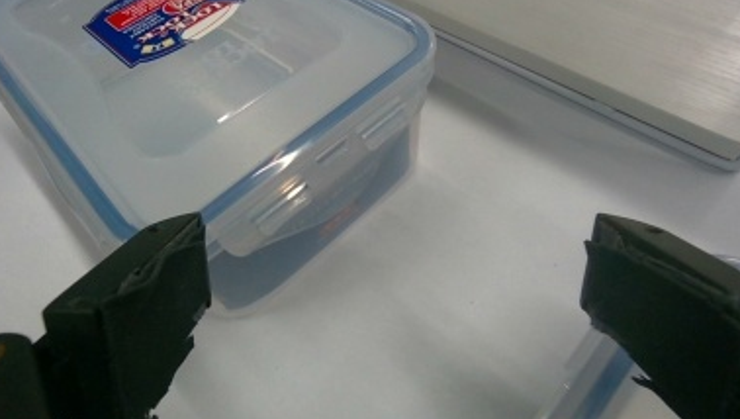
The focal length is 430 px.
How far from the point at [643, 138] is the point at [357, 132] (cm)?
15 centimetres
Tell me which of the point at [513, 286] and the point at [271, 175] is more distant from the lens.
the point at [513, 286]
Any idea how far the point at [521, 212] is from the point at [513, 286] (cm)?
3 centimetres
